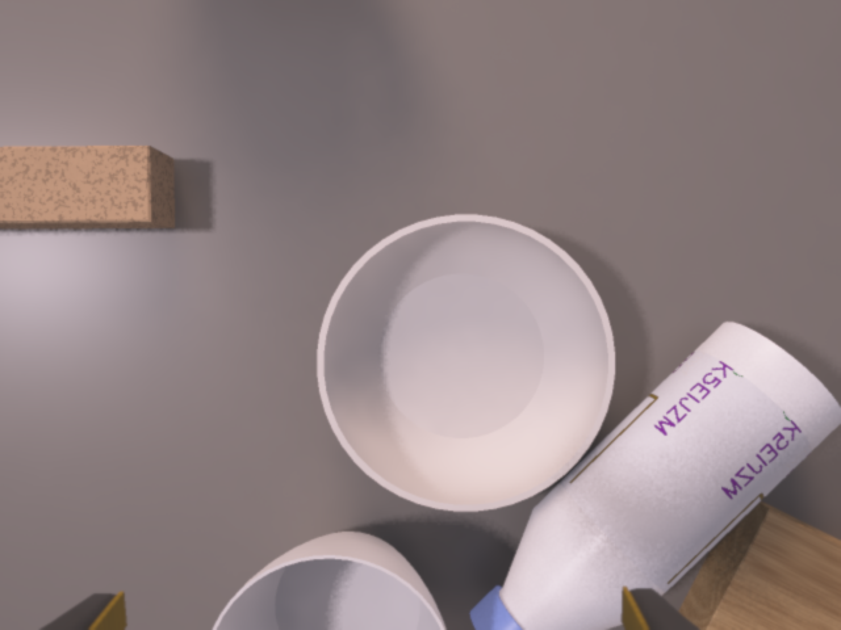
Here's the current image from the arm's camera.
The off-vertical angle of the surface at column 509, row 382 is 90 deg.
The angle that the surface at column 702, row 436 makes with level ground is 29 deg.
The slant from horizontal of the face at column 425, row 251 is 48 deg.
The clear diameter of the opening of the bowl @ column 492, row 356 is 4.0 inches.
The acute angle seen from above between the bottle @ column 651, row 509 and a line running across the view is 45 deg.
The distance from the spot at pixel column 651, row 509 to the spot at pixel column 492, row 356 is 3.2 inches.
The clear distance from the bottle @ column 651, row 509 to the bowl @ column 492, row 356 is 0.2 inches.
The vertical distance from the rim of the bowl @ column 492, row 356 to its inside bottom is 1.2 inches.
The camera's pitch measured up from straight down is 2 deg.
